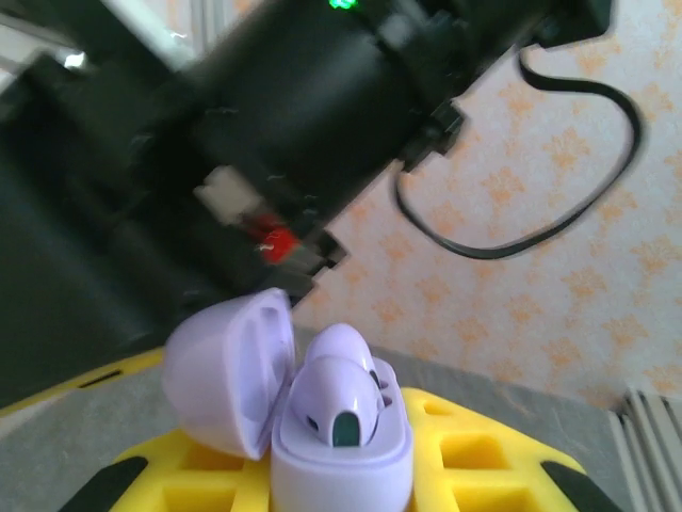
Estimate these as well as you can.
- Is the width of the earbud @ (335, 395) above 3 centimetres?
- no
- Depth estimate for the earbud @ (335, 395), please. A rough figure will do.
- 2 inches
